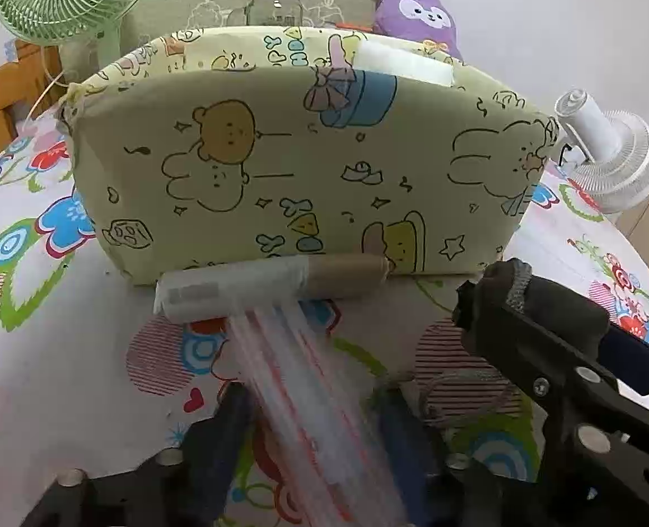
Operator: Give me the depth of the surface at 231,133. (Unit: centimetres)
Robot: 10.3 cm
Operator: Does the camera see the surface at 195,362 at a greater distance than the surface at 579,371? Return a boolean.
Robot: true
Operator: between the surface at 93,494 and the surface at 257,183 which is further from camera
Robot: the surface at 257,183
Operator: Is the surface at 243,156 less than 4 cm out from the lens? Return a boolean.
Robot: false
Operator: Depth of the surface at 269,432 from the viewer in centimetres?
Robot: 11.3 cm
